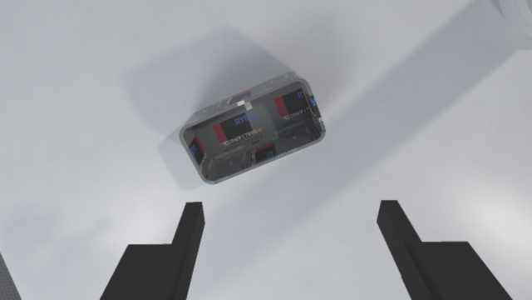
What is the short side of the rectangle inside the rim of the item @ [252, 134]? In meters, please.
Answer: approx. 0.045 m
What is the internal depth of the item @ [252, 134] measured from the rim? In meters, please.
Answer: approx. 0.038 m
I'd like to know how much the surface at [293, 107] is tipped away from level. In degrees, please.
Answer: approx. 0 deg
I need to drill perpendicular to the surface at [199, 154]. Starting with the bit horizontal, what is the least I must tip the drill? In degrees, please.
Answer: approx. 0 deg
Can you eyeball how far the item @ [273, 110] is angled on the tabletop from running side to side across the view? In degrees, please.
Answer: approx. 23 deg
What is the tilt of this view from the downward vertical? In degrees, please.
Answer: approx. 20 deg
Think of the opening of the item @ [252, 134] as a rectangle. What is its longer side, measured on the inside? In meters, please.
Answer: approx. 0.094 m
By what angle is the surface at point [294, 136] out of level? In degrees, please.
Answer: approx. 89 deg
